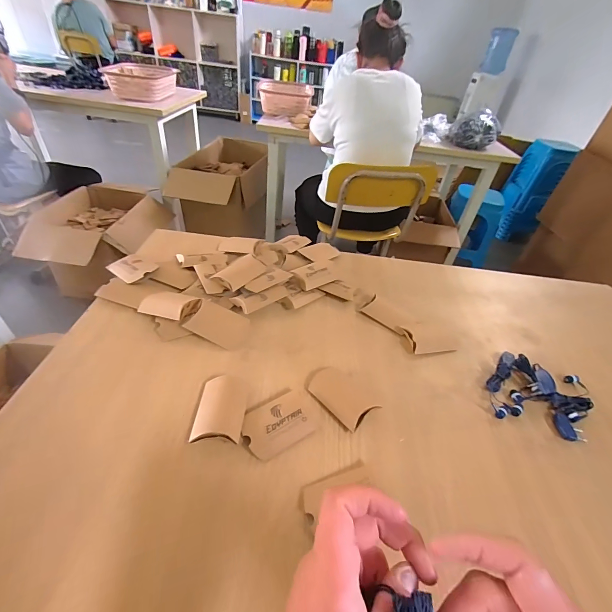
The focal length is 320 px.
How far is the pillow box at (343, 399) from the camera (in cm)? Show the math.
Edge pixels: (313, 371), (362, 418)
Real size ≈ 8.9 cm
Size in pixels = √((362 - 313)² + (418 - 371)²) = 68 px
Depth = focal length × real size / size in pixels = 320 × 8.9 / 68 = 41.9 cm
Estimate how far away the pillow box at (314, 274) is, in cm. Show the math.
Edge pixels: (295, 279), (331, 263)
Real size ≈ 7.2 cm
Size in pixels = √((331 - 295)² + (279 - 263)²) = 39 px
Depth = focal length × real size / size in pixels = 320 × 7.2 / 39 = 59.1 cm
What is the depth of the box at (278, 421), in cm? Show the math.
Edge pixels: (243, 436), (306, 405)
Real size ≈ 8.4 cm
Size in pixels = √((306 - 243)² + (436 - 405)²) = 70 px
Depth = focal length × real size / size in pixels = 320 × 8.4 / 70 = 38.4 cm
